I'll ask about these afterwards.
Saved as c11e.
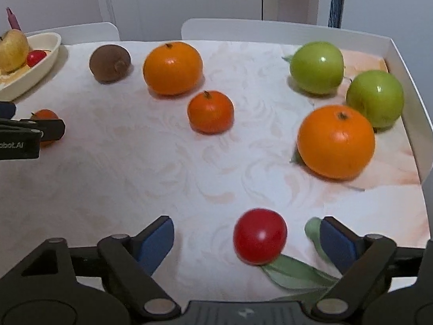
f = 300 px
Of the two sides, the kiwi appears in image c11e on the left.
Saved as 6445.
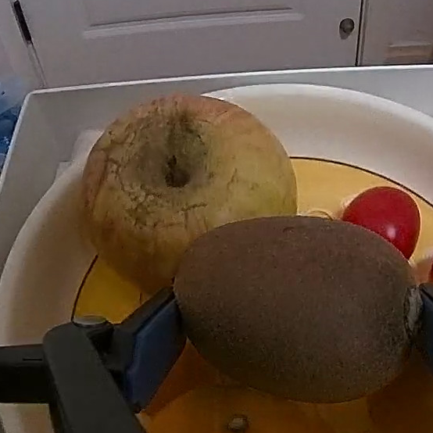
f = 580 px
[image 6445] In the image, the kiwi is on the right.
